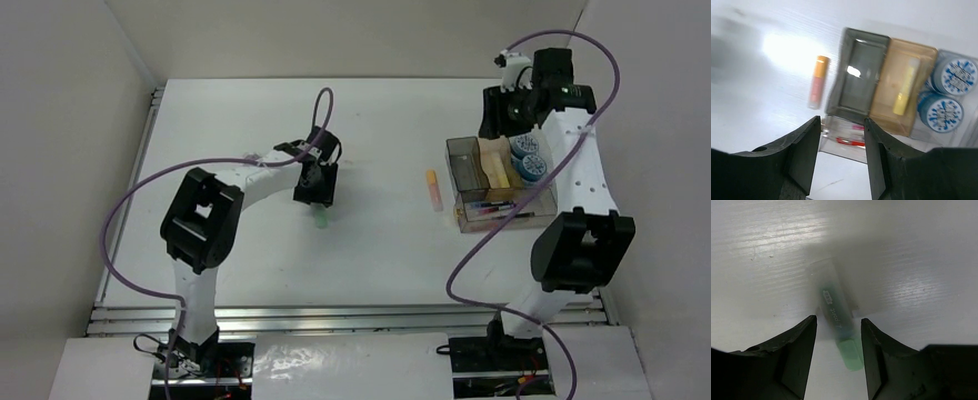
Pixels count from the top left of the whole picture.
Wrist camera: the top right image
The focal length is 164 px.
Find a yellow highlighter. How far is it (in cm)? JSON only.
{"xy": [904, 93], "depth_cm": 32.9}
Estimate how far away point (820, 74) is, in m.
0.344
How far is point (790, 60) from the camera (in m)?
0.364
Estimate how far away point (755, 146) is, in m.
0.411
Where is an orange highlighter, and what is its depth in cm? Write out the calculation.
Position in the image: (817, 81)
Edges: (813, 109), (823, 56)
Apparent size = sqrt((823 - 813)^2 + (109 - 56)^2) = 54 px
True size ≈ 12.1 cm
Depth = focal length * true size / apparent size = 164 * 12.1 / 54 = 36.7 cm
